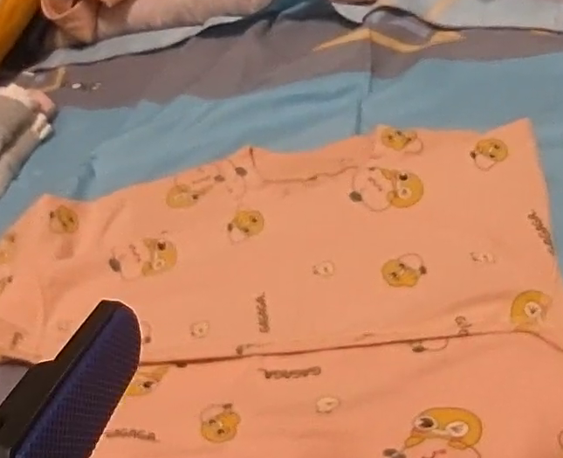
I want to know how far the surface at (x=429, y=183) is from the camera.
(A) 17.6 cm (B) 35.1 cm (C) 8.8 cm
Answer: (B) 35.1 cm
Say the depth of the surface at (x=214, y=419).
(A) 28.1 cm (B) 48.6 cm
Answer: (A) 28.1 cm
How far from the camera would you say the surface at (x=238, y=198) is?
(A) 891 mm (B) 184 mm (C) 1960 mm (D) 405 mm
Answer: (D) 405 mm
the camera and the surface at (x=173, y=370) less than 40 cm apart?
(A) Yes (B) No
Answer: (A) Yes
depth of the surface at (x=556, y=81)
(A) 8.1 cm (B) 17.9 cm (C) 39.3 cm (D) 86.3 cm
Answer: (C) 39.3 cm
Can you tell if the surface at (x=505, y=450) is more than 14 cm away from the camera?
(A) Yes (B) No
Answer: (A) Yes
